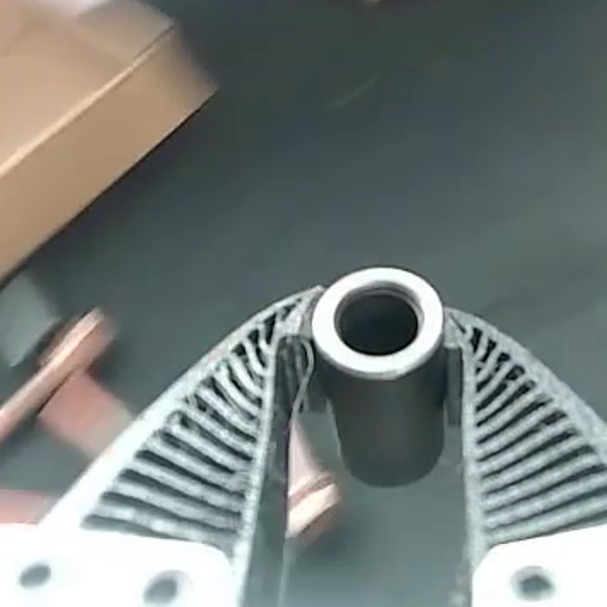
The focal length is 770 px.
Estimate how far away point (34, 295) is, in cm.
33.4
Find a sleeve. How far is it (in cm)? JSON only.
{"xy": [375, 391], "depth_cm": 11.4}
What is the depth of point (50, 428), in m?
0.298
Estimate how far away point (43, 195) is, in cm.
33.3
